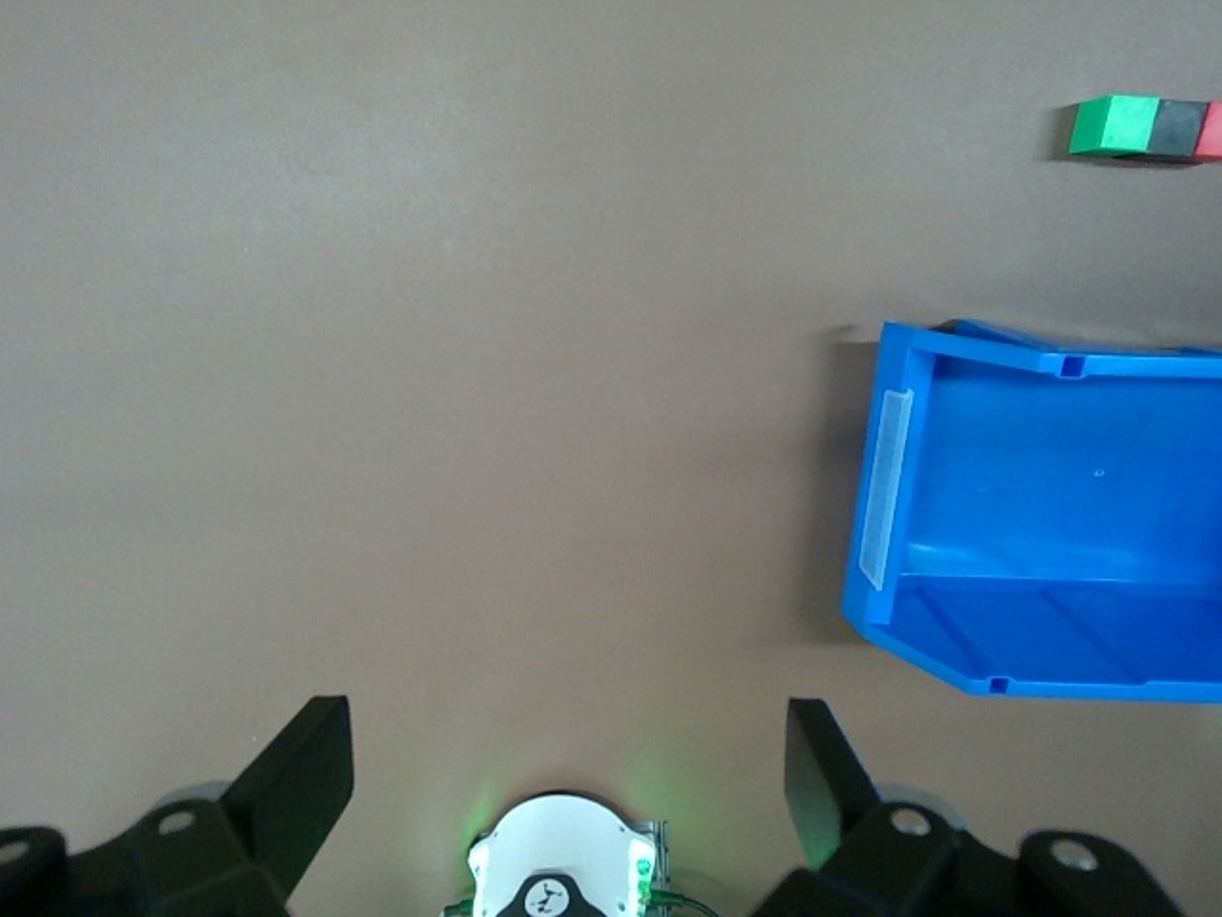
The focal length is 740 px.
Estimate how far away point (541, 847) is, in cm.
71.5
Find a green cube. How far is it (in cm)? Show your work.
Location: (1114, 125)
Opposite edges: (1114, 96), (1114, 155)
Span in the image = 155 − 96 = 59 px
Actual span ≈ 3.7 cm
Depth = focal length × actual span / span in the image = 740 × 3.7 / 59 = 46.4 cm
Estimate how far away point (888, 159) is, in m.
0.540
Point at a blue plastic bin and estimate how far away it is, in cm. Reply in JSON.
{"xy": [1037, 554], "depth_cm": 63.7}
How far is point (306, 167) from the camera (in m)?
0.551
